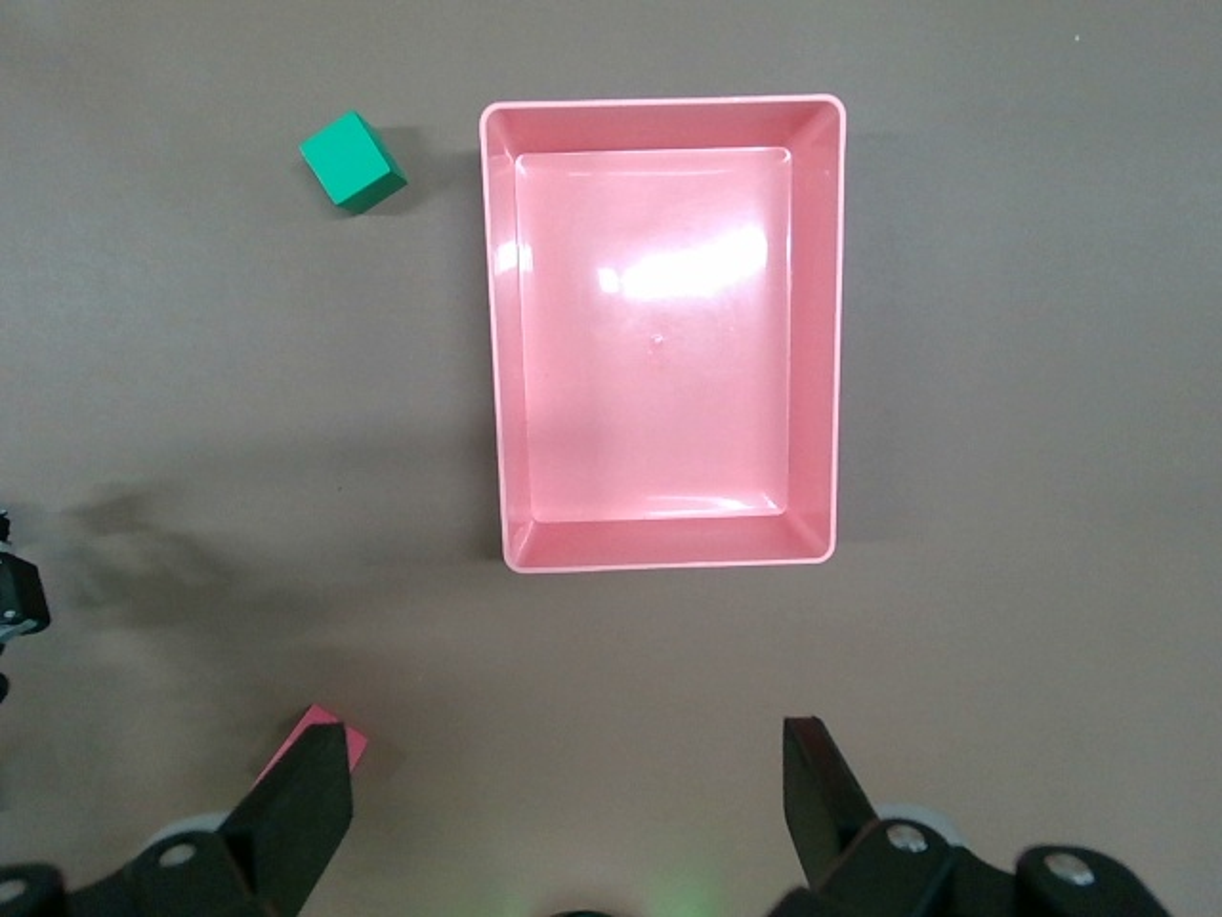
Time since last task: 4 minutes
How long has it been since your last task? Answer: It has been 4 minutes since my last task.
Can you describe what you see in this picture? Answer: An empty pink tray sits on a plain grey surface with a green block to its left, while a pink object is partly hidden behind one of the black gripper fingers at the bottom.
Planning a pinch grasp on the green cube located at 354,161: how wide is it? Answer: About 5.5 centimeters across.
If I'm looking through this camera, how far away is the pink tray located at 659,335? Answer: 60.3 centimeters.
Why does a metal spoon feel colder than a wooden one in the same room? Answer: Metal conducts heat away from your hand faster than wood does.
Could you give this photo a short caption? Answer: Pink tray and green block below gripper
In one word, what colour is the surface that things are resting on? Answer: Grey
